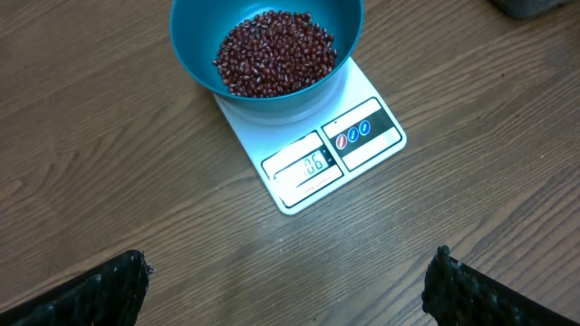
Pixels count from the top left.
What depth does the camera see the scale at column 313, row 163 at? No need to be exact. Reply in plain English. From the viewpoint of this photo, the scale at column 313, row 163 is 12 inches away.
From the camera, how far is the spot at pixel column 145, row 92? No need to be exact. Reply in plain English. The distance from the camera to the spot at pixel column 145, row 92 is 14 inches.
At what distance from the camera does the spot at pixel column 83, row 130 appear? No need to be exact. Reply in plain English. The camera is separated from the spot at pixel column 83, row 130 by 14 inches.
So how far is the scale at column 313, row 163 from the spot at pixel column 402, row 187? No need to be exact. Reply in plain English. Measured point to point, the scale at column 313, row 163 and the spot at pixel column 402, row 187 are 4 inches apart.
